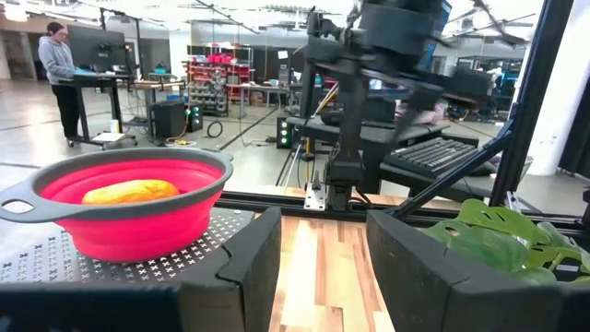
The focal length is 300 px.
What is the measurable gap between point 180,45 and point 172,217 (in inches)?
207.95

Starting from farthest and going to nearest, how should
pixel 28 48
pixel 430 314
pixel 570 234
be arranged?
pixel 28 48, pixel 570 234, pixel 430 314

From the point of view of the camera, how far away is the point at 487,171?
853 millimetres

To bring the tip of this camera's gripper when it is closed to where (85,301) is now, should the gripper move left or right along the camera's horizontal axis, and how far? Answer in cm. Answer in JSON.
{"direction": "left", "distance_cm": 3.5}

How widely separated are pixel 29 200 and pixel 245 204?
491mm

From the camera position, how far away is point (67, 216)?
22.9 centimetres

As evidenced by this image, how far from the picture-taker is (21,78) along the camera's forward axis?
479.9 cm

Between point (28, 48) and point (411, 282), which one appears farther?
point (28, 48)

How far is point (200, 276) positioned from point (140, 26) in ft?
18.550

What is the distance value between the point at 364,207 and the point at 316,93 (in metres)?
0.618

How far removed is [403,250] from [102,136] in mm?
4485

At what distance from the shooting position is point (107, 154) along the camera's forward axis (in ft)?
1.270

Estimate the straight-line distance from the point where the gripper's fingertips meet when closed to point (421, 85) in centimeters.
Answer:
24.0

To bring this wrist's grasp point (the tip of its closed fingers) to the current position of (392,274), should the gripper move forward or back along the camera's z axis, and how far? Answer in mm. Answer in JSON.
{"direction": "back", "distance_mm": 25}

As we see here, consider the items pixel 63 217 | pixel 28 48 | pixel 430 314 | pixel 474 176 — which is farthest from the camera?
pixel 28 48

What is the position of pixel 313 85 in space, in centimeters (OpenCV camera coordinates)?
(6.4, -32.9, 117.9)

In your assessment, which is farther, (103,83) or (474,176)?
(103,83)

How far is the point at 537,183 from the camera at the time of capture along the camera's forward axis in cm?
350.5

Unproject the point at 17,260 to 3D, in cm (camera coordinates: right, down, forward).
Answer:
(-28.2, 9.2, 29.8)

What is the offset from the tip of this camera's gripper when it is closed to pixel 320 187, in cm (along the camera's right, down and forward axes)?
(5.1, 3.2, 70.4)

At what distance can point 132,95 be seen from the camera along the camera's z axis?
454.6 centimetres

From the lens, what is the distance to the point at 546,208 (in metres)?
2.838

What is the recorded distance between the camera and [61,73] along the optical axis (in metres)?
3.272

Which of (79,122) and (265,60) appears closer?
(79,122)

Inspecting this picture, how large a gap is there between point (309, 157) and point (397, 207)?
2.234 ft

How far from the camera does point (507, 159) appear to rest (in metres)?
0.625

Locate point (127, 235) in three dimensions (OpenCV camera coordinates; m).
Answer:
(-0.155, 0.061, 0.270)
